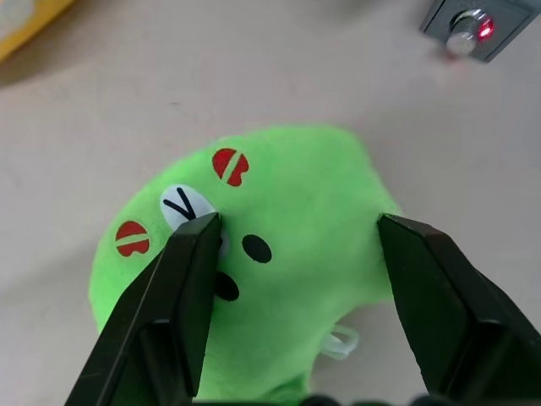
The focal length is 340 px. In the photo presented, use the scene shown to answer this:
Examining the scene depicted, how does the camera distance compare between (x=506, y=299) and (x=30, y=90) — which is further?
(x=30, y=90)

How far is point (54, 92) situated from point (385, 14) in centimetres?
15.0

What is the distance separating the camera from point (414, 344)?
3.10 inches

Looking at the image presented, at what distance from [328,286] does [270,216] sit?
26 millimetres

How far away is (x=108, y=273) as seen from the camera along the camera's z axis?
0.10 meters

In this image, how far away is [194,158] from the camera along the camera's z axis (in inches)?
4.19

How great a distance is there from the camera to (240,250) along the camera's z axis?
99 millimetres

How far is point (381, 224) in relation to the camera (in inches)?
3.98

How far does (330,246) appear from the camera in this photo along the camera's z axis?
9.7 centimetres

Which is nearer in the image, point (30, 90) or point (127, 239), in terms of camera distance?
point (127, 239)

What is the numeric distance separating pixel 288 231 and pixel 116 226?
54 mm

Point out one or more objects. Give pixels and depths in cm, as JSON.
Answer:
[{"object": "toy", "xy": [295, 254], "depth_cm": 9.6}]

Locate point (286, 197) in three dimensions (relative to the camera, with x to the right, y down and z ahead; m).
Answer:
(0.005, -0.002, 0.099)

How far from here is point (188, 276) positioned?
0.225 ft

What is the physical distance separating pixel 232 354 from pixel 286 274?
0.03m

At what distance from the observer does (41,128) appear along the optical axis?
0.13 metres

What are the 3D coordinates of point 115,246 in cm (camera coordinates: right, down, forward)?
(-4.7, 1.3, 10.1)

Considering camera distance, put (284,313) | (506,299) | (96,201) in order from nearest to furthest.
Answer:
1. (506,299)
2. (284,313)
3. (96,201)
